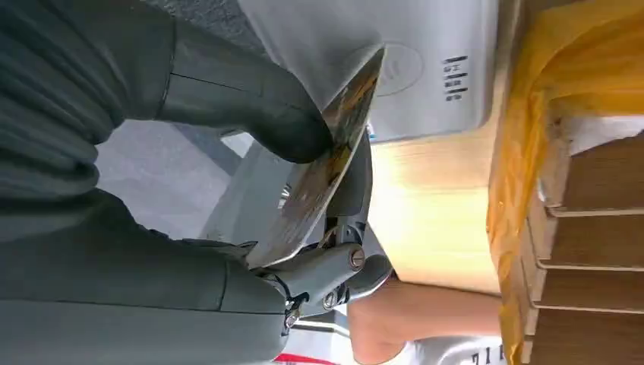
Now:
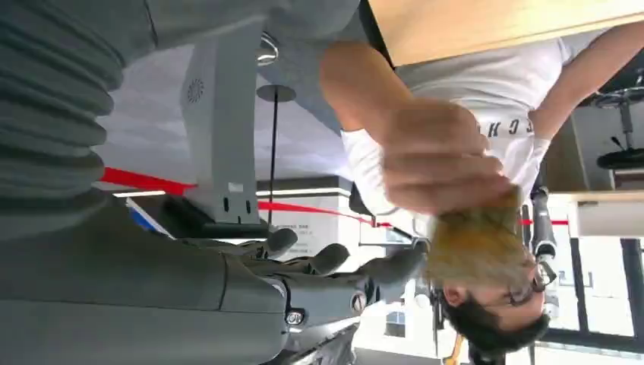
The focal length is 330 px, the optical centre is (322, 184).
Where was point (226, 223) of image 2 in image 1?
out of view
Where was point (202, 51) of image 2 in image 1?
[226, 204]
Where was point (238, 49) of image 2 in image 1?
[259, 206]
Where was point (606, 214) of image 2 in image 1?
out of view
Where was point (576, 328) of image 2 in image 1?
out of view
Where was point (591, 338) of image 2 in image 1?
out of view
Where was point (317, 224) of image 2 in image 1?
out of view
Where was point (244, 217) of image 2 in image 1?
out of view
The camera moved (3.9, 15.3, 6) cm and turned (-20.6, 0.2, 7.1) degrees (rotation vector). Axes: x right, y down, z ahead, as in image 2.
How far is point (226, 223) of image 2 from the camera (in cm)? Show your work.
Match in image 1: out of view, so can't triangulate
Depth ≈ 105.5 cm
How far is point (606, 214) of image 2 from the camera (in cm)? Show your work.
Match in image 1: out of view, so can't triangulate
Depth ≈ 212.0 cm
